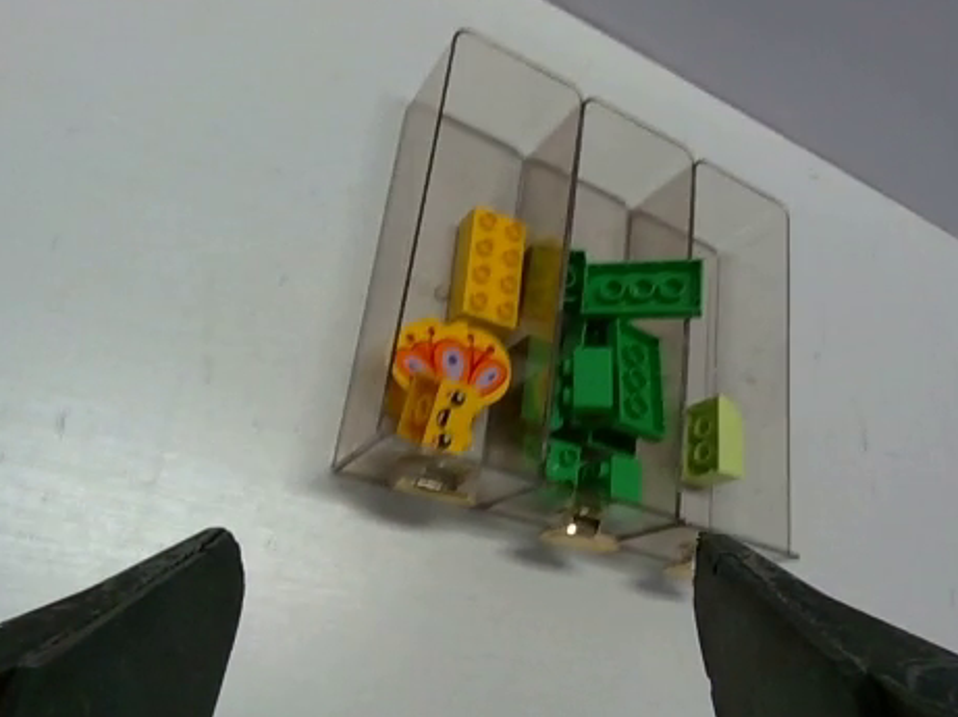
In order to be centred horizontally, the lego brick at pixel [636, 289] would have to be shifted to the left.
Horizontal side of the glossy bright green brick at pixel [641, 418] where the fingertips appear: left
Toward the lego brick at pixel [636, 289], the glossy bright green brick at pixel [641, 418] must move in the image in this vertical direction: up.
